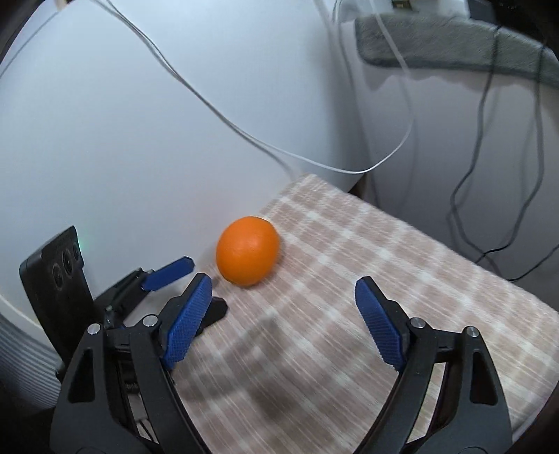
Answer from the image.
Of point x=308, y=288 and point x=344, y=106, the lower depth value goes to point x=308, y=288.
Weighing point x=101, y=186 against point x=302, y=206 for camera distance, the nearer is point x=101, y=186.
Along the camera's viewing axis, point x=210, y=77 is 0.186 m out.
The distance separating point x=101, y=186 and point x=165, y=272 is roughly 0.113 m.
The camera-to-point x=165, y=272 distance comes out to 0.186 m.
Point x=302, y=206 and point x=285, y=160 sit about 0.076 m from each other.
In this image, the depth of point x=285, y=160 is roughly 0.300 m.
